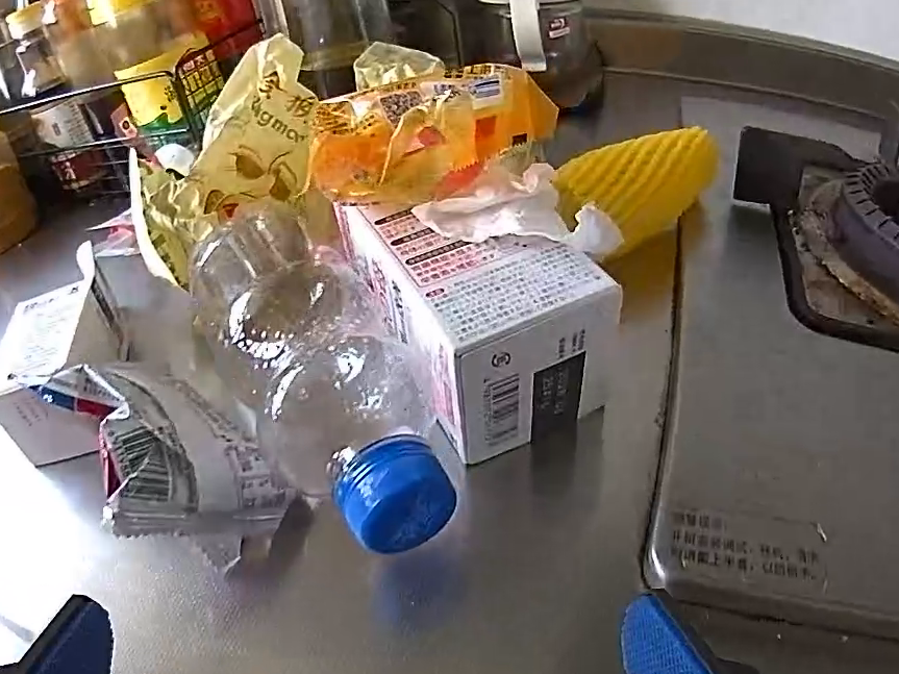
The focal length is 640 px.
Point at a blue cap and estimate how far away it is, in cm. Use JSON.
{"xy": [396, 498], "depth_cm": 16.2}
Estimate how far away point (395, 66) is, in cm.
28.3
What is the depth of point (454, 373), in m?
0.179
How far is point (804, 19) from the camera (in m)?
0.359
